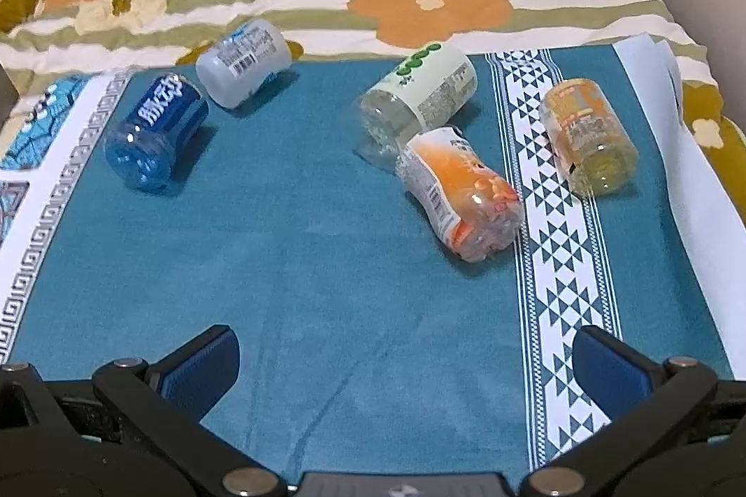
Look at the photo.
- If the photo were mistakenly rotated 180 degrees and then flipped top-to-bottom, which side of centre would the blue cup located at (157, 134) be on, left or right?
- Right.
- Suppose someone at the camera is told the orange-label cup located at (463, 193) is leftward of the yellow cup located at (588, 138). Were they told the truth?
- Yes.
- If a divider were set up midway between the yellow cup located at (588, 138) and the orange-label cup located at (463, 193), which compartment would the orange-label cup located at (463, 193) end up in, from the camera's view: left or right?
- Left.
